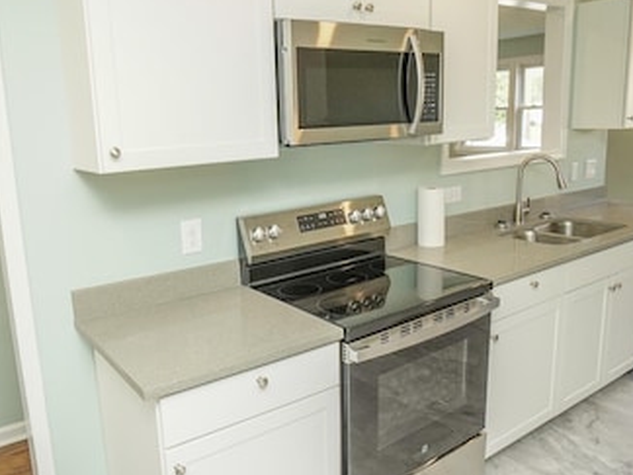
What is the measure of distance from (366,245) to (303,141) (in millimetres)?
788

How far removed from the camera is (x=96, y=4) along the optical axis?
148cm

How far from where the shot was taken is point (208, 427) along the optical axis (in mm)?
1488

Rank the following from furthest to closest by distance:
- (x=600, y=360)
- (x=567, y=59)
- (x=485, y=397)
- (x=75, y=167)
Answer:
(x=567, y=59)
(x=600, y=360)
(x=485, y=397)
(x=75, y=167)

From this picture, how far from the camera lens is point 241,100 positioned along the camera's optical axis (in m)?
1.76

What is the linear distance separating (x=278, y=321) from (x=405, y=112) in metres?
0.93

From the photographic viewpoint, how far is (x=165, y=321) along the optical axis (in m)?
1.83

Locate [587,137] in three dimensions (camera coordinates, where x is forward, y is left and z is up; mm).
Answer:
(3800, -1784, 664)

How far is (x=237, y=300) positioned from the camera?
200 cm

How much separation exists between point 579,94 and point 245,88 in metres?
2.63

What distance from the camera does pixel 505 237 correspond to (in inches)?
117

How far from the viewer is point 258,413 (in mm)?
1581

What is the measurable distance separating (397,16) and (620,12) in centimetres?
194

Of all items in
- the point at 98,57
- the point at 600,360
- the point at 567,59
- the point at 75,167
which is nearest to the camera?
the point at 98,57

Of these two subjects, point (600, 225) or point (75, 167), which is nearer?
point (75, 167)

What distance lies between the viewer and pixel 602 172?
160 inches

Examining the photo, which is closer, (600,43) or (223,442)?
(223,442)

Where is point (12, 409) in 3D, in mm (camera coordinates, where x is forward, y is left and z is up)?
(2650, 1517, -855)

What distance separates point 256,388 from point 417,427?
0.72 metres

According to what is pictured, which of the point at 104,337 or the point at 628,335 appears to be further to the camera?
the point at 628,335

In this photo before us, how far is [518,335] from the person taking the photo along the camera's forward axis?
2397 mm

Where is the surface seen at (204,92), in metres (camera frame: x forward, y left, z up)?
(1.68, 0.35, 0.45)

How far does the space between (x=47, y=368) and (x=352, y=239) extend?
4.31 ft
